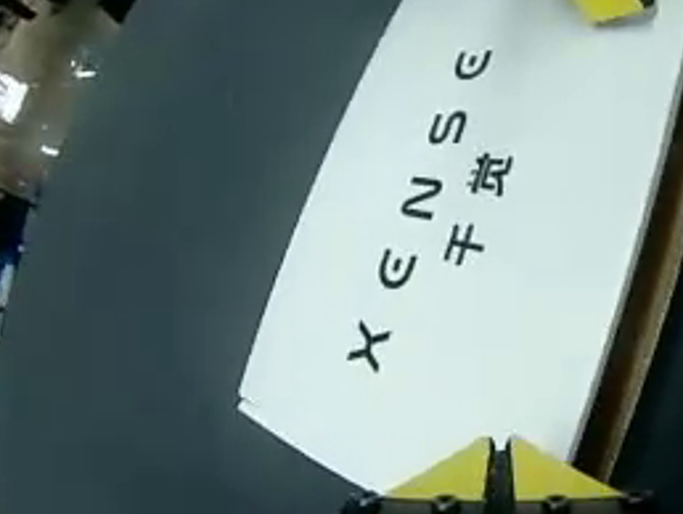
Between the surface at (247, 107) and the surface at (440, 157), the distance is 21.5 cm.
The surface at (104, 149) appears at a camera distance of 51.6 cm.
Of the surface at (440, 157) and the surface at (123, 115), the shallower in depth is the surface at (440, 157).
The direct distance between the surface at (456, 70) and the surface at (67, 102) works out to 327.6 cm.
